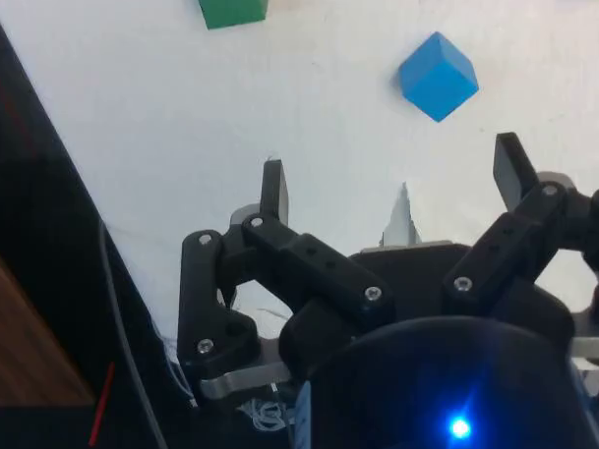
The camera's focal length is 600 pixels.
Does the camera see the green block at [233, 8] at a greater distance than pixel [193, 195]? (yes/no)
No.

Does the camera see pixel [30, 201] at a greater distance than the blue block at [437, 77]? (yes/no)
Yes.

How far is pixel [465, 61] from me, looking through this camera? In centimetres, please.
55.4 centimetres.

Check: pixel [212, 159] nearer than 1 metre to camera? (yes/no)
Yes.

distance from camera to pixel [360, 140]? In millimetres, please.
640 millimetres.

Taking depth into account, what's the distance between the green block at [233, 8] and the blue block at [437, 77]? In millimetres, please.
183 millimetres.

